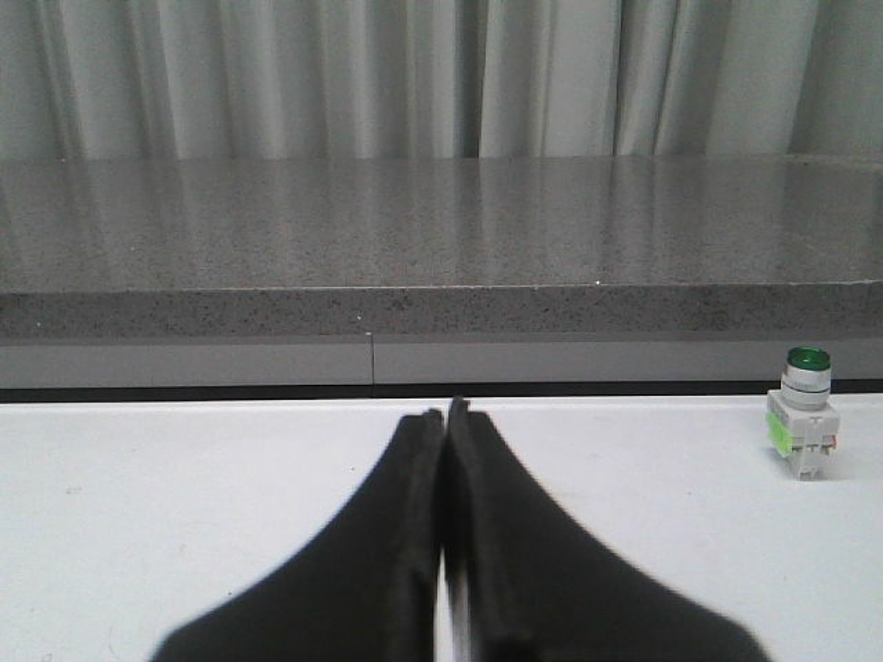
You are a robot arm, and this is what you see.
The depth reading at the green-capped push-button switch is 16.7 inches.
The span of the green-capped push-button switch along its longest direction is 3.3 inches.
